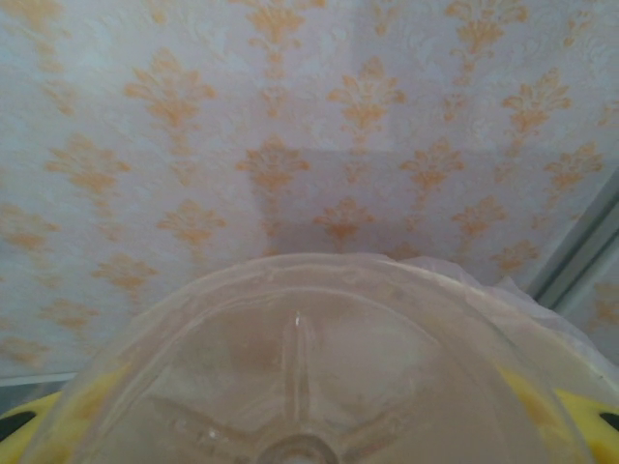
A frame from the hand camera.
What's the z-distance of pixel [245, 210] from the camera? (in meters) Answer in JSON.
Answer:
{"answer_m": 0.341}
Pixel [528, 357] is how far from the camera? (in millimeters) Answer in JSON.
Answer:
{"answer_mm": 202}
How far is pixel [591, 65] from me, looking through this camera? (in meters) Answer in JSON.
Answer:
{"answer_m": 0.290}
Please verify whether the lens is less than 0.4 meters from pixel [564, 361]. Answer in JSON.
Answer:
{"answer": true}
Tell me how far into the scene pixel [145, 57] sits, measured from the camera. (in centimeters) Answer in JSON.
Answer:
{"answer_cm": 24.5}
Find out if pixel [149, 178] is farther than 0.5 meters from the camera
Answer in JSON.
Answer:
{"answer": false}
